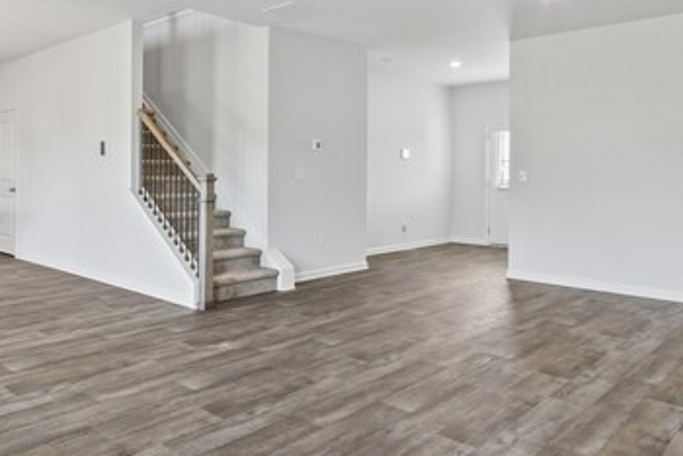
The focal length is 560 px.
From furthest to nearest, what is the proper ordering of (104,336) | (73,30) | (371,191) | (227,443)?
(371,191) → (73,30) → (104,336) → (227,443)

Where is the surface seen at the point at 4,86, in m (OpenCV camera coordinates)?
(-4.92, -2.05, 7.50)

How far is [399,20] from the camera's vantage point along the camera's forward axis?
220 inches

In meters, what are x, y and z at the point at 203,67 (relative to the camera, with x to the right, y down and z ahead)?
(-1.65, -1.93, 6.40)

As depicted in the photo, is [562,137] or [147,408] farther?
[562,137]

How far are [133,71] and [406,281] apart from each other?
149 inches

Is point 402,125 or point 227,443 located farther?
point 402,125

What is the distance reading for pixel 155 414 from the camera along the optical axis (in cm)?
293

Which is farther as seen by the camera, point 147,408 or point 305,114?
point 305,114

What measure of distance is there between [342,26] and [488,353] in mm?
3556

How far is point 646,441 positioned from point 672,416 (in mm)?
411

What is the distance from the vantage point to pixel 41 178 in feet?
22.3

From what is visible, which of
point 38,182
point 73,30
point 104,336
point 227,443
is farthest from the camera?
point 38,182

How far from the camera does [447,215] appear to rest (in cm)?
1033

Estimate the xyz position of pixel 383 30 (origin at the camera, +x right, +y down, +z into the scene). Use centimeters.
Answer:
(44, -217, 600)

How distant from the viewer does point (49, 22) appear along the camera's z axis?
5.41 m

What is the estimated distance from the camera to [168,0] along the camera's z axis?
4.76 m

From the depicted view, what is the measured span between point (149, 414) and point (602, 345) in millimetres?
3236

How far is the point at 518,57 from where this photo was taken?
6.63 m

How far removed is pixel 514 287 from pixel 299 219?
95.7 inches

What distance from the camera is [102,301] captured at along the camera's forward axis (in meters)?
5.17

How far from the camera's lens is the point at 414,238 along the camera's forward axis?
31.4ft

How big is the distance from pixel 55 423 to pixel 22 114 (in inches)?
232
